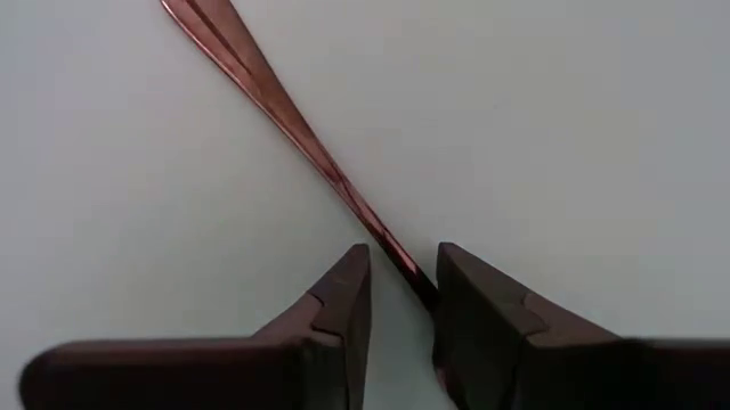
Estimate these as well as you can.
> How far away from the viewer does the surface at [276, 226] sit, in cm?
10.9 cm
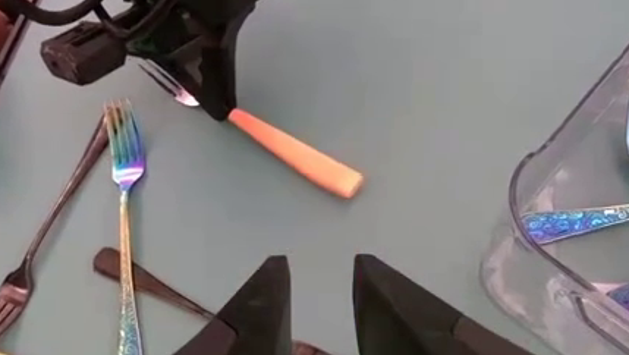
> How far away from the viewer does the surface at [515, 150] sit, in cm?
32.8 cm
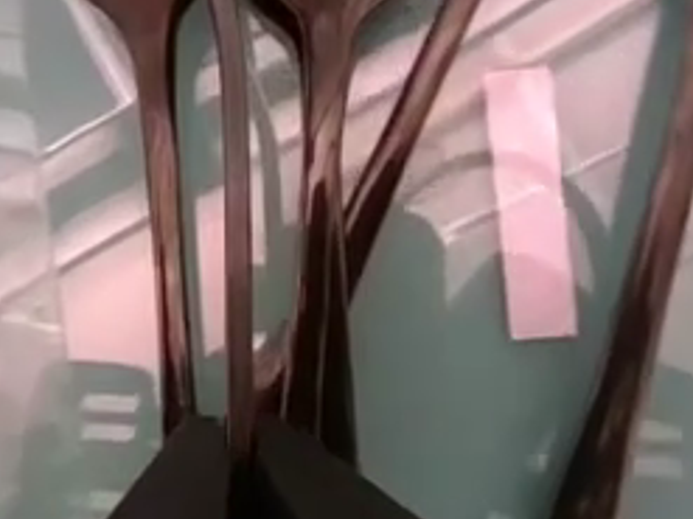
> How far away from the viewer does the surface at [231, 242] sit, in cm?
13.4 cm
